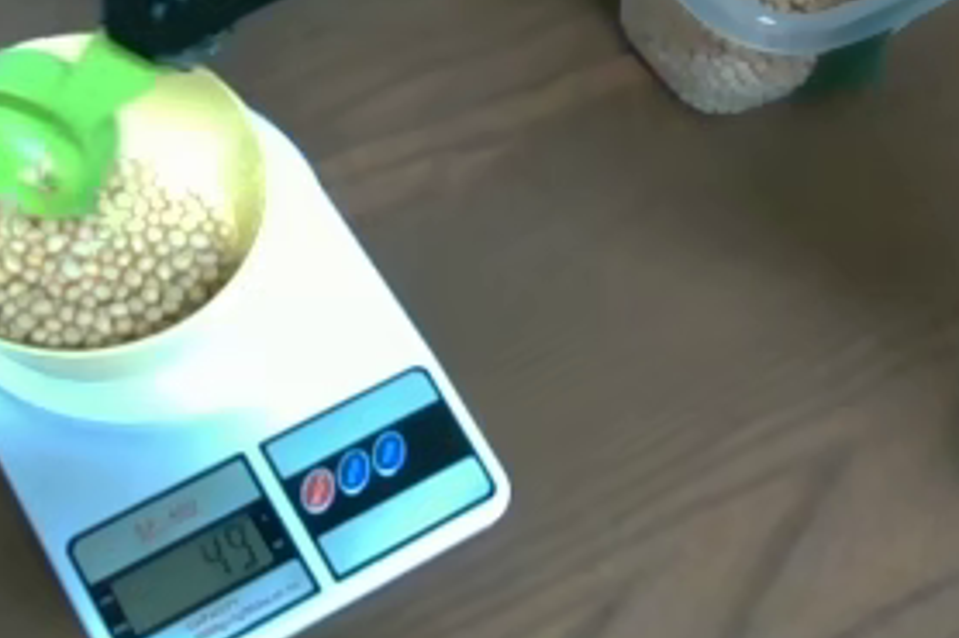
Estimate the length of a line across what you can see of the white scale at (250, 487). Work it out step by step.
Physical span ≈ 15.0 cm
Opposite edges: (32, 526), (399, 306)
Span in pixels = sqrt((399 - 32)^2 + (526 - 306)^2) = 428 px
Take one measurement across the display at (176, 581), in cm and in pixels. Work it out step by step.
Physical span ≈ 5.2 cm
Opposite edges: (121, 611), (261, 535)
Span in pixels = sqrt((261 - 121)^2 + (611 - 535)^2) = 159 px
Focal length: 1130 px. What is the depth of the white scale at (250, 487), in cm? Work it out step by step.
Distance from the camera = focal length * physical span / span in pixels = 1130 * 15.0 / 428 = 39.6 cm
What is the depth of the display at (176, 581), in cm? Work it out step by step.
Distance from the camera = focal length * physical span / span in pixels = 1130 * 5.2 / 159 = 37.0 cm
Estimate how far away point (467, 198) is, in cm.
46.0
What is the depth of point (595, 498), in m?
0.414
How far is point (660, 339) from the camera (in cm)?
44.2
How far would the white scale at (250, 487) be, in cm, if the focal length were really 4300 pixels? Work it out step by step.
Distance from the camera = focal length * physical span / span in pixels = 4300 * 15.0 / 428 = 150.7 cm
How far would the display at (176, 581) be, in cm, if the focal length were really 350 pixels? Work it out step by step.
Distance from the camera = focal length * physical span / span in pixels = 350 * 5.2 / 159 = 11.4 cm
